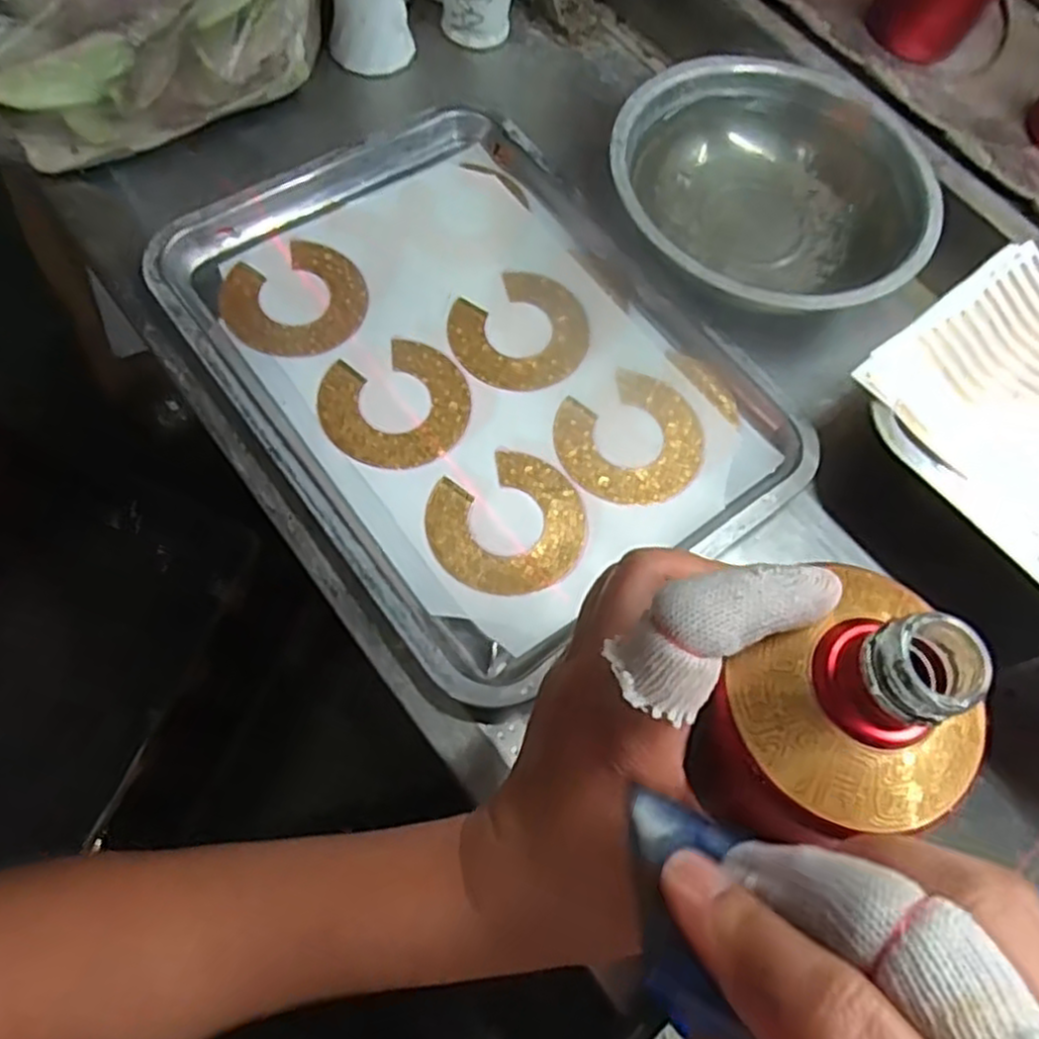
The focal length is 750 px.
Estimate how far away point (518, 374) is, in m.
0.427
